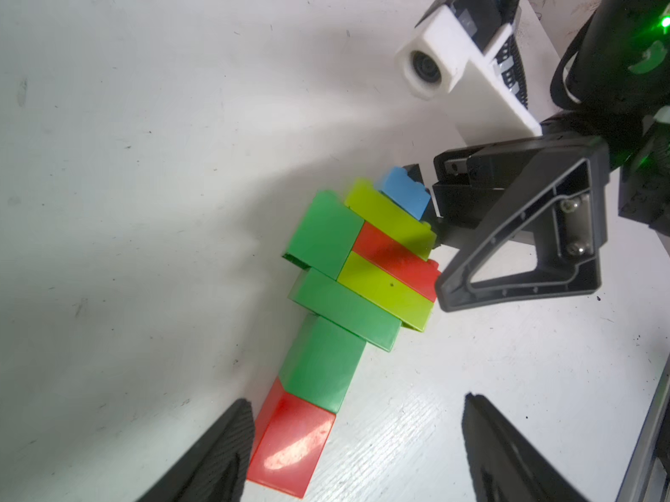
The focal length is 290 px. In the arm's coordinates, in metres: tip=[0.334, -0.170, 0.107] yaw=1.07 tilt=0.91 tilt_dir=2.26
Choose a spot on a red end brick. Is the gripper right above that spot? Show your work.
Red end brick: pixel (289, 439)
Where the gripper would land: (309, 393)
Error right in the picture ~ -0.008 m
Error up in the picture ~ -0.020 m
Picture right, in the arm's axes = (cos(yaw), sin(yaw)) = (cos(1.07), sin(1.07)) = (0.480, 0.877)
Picture up, in the arm's axes = (-sin(yaw), cos(yaw)) = (-0.877, 0.480)
Move = error right * picture right + error up * picture up = -0.008 * (0.480, 0.877) + (-0.020) * (-0.877, 0.480) = (0.014, -0.017) m
New position = tip + move = (0.334, -0.170) + (0.014, -0.017) = (0.348, -0.187) m
Distance to move = sqrt(0.014**2 + (-0.017)**2) = 0.022 m
Lined up (within 0.02 m)? 0.022 >= 0.02, so no
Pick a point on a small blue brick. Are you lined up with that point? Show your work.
Small blue brick: pixel (403, 193)
Where the gripper would land: (309, 393)
Error right in the picture ~ 0.048 m
Error up in the picture ~ 0.111 m
Picture right, in the arm's axes = (cos(yaw), sin(yaw)) = (cos(1.07), sin(1.07)) = (0.480, 0.877)
Picture up, in the arm's axes = (-sin(yaw), cos(yaw)) = (-0.877, 0.480)
Move = error right * picture right + error up * picture up = 0.048 * (0.480, 0.877) + 0.111 * (-0.877, 0.480) = (-0.074, 0.095) m
New position = tip + move = (0.334, -0.170) + (-0.074, 0.095) = (0.260, -0.075) m
Distance to move = sqrt((-0.074)**2 + 0.095**2) = 0.120 m
Lined up (within 0.02 m)? 0.120 >= 0.02, so no
